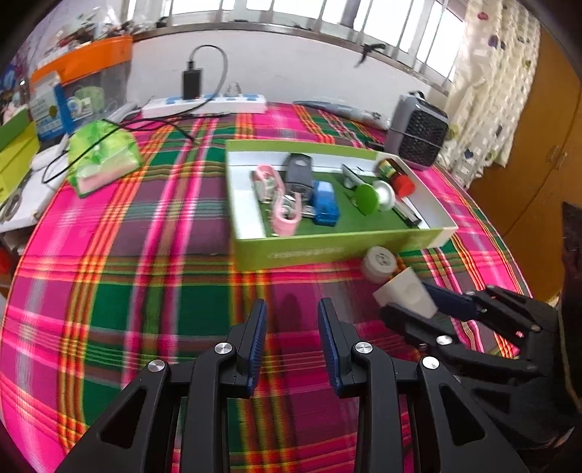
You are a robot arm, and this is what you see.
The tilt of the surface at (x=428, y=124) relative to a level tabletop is 85 degrees.
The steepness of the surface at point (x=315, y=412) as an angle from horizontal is 0 degrees.
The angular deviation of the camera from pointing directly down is 43 degrees.
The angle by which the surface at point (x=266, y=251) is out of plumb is 1 degree.
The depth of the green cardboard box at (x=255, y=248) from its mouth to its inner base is 3.4 centimetres.
